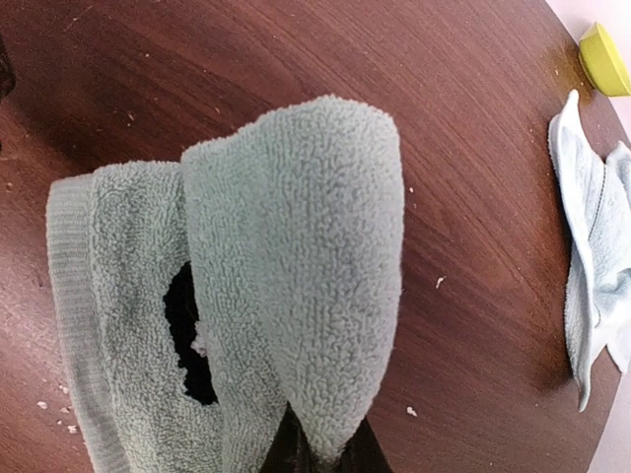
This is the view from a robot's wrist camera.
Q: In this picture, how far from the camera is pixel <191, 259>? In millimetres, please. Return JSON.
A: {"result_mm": 95}
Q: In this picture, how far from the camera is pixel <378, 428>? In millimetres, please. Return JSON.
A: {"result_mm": 141}
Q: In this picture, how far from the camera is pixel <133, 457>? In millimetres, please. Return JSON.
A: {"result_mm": 83}
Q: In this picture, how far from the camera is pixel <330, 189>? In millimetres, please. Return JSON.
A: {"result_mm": 71}
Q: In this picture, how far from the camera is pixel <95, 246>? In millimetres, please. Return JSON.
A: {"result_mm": 88}
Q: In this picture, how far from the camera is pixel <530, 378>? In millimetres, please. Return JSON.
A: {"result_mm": 193}
